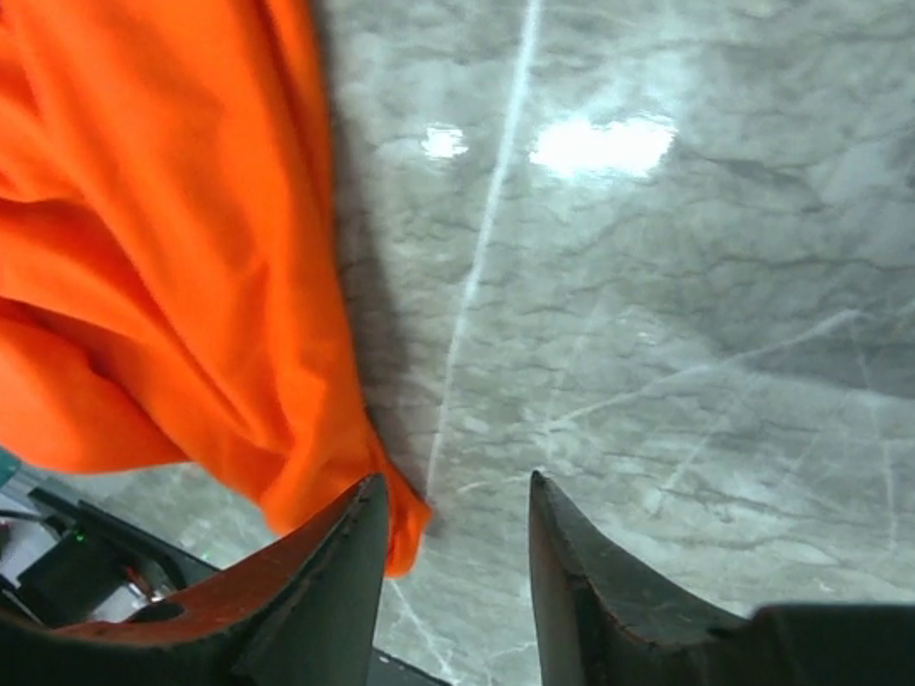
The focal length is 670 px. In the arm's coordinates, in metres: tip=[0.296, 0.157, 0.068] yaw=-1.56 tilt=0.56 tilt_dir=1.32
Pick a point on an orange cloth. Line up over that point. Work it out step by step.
Orange cloth: pixel (130, 294)
Spot straight below the gripper: (566, 358)
Error right in the picture ≈ -0.152 m
Error up in the picture ≈ -0.012 m (measured in the arm's xy plane; from this camera angle, the point appears above the landing spot)
Picture right, in the arm's axes = (cos(yaw), sin(yaw)) = (cos(-1.56), sin(-1.56)) = (0.011, -1.000)
Picture up, in the arm's axes = (-sin(yaw), cos(yaw)) = (1.000, 0.011)
Move = error right × picture right + error up × picture up = -0.152 × (0.011, -1.000) + (-0.012) × (1.000, 0.011) = (-0.014, 0.152) m
Target = tip + move = (0.296, 0.157) + (-0.014, 0.152) = (0.282, 0.309) m
Length of the move = √((-0.014)² + 0.152²) = 0.153 m
Already lined up (within 0.02 m)? 0.153 ≥ 0.02, so no
